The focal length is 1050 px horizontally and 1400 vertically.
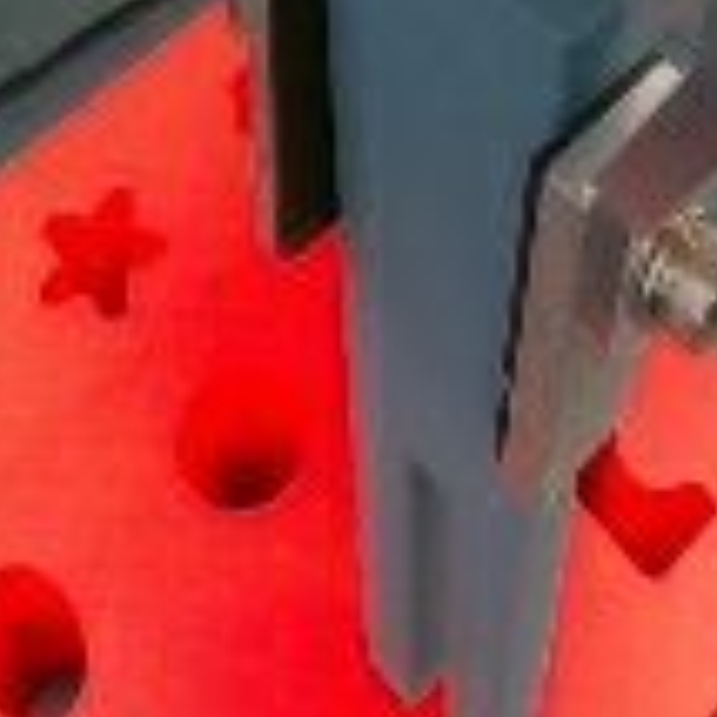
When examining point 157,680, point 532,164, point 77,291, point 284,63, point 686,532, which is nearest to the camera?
point 532,164

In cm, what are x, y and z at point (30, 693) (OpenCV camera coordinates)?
(-9.3, 7.1, 29.1)

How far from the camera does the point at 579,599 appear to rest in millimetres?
257

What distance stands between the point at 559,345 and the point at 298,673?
0.15 metres

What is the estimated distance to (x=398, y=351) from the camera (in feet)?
0.54

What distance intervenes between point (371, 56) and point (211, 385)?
0.548 ft

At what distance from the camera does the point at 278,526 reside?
26.9 cm

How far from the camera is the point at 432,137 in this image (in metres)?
0.13

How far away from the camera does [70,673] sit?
0.974ft

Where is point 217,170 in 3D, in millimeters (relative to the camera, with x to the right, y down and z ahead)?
(-42, -42, 324)

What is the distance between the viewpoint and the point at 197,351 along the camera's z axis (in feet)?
0.96

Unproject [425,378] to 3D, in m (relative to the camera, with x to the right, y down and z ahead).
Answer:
(0.010, 0.003, 0.163)

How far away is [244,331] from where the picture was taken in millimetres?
297

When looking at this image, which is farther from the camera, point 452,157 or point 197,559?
point 197,559

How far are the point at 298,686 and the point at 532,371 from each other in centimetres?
14.2

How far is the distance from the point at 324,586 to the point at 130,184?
11.9 centimetres

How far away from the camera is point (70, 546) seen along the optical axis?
0.878ft

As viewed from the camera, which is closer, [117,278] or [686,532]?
[686,532]

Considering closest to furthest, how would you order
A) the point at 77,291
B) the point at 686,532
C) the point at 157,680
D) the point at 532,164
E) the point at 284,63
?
the point at 532,164, the point at 284,63, the point at 157,680, the point at 686,532, the point at 77,291

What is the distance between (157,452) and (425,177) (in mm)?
159

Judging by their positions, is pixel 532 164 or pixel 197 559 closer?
pixel 532 164

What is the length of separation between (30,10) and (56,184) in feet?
0.36

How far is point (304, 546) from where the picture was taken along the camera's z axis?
266mm
